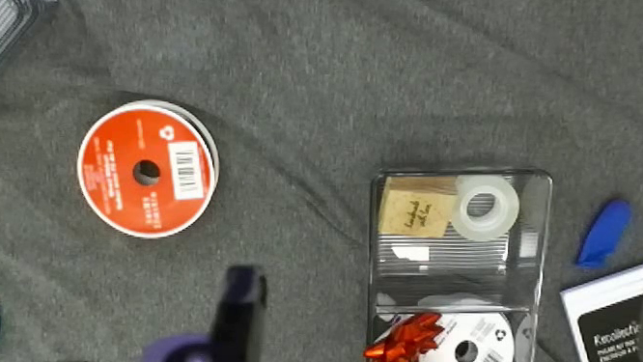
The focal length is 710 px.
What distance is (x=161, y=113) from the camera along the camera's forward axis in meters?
0.519

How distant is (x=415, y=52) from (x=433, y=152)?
7.8 cm

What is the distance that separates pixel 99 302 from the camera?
22.97 inches

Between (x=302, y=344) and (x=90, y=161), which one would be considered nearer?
(x=90, y=161)

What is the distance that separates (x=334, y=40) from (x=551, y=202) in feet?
0.700

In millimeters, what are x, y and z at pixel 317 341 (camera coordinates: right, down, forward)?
(-4, 137, 596)

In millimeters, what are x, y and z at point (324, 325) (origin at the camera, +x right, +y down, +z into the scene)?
(3, 123, 592)

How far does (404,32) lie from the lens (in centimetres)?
52.5

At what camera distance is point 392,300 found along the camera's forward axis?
0.572 meters

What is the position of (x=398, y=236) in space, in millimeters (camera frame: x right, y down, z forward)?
(60, 44, 555)

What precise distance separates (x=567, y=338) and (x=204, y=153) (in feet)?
1.108

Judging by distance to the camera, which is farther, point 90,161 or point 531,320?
point 531,320

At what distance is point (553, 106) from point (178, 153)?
28.5 centimetres

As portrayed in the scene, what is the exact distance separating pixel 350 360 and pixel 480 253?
5.69 inches

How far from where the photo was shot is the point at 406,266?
569 millimetres

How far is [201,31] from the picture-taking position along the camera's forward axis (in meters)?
0.525

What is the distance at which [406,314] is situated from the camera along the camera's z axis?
55.1 centimetres

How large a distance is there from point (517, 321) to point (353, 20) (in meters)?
0.274

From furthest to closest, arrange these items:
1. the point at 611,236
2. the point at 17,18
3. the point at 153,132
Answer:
the point at 611,236 → the point at 153,132 → the point at 17,18

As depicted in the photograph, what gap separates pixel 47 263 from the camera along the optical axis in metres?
0.573

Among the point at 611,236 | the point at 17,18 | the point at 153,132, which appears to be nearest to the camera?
the point at 17,18

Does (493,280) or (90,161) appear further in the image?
(493,280)

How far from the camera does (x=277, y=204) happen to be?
22.12 inches
